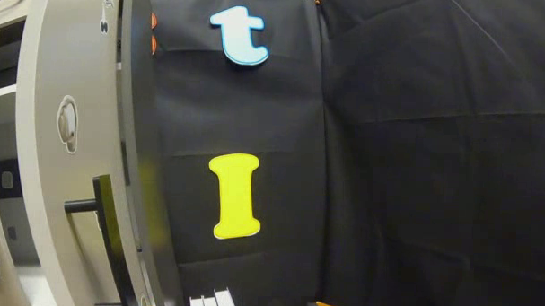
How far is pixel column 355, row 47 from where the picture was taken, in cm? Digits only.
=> 31.7
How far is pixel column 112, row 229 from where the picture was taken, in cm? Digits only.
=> 6.1
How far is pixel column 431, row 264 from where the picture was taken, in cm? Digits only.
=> 22.1
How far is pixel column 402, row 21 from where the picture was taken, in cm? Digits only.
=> 24.4
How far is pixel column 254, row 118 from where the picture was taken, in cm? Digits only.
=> 34.1
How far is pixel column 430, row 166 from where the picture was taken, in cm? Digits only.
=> 23.0
